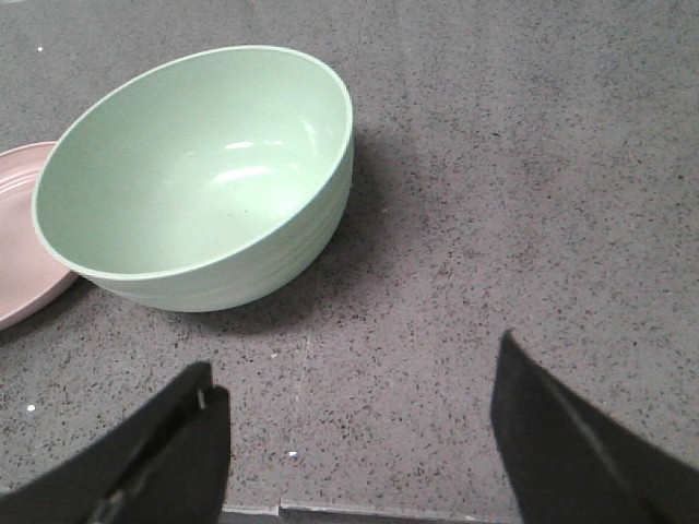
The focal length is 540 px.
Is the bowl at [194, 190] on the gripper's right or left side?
left
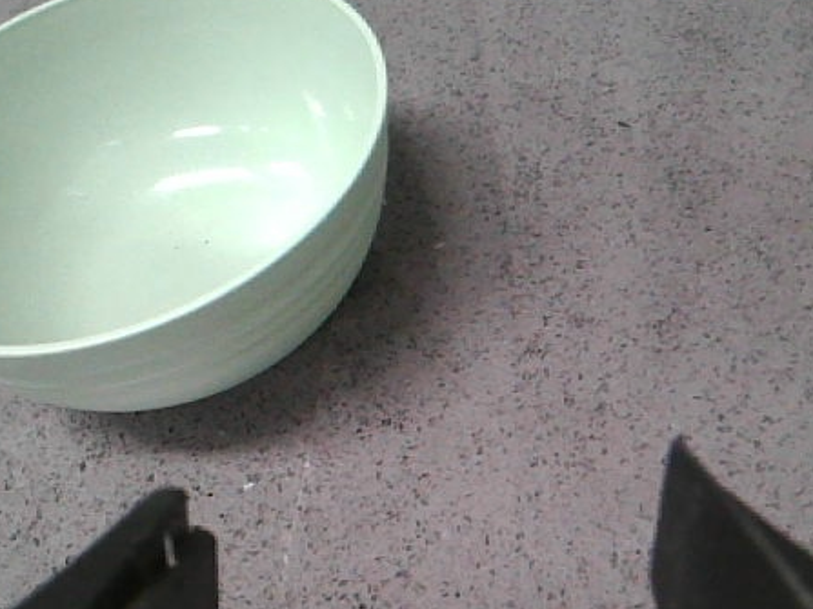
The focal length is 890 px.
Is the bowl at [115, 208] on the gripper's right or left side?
left
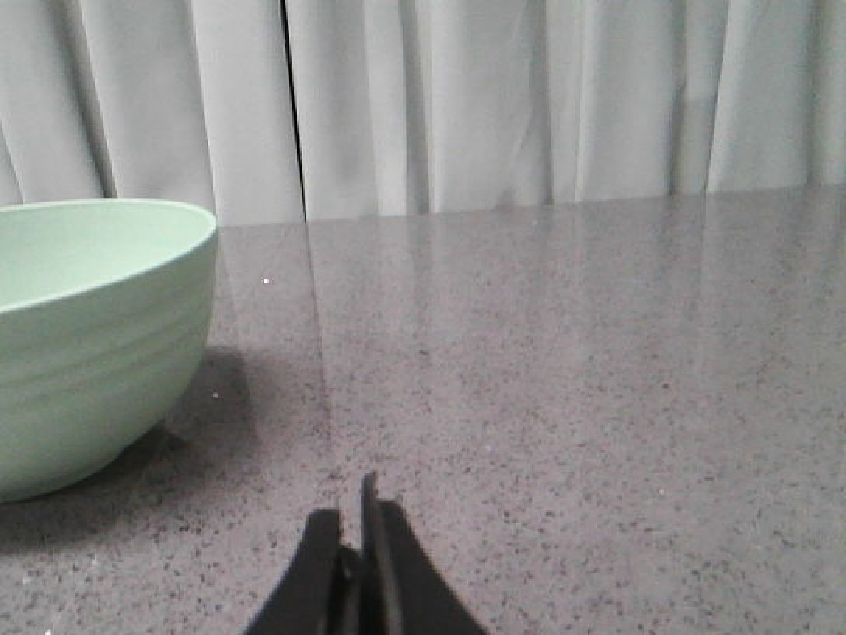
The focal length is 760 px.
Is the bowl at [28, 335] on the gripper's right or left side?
left
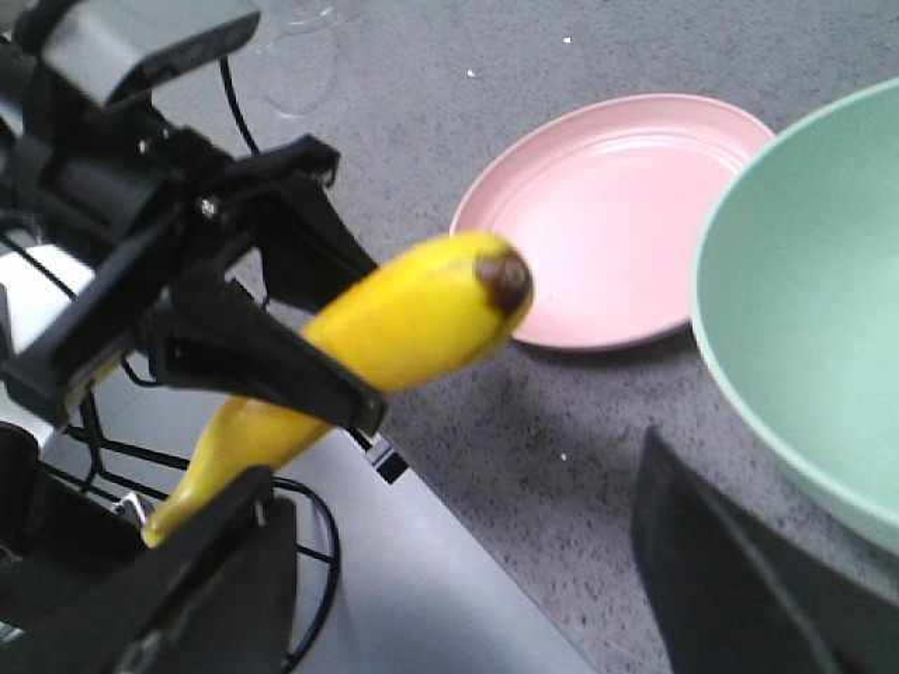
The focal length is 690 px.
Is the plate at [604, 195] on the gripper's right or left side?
right
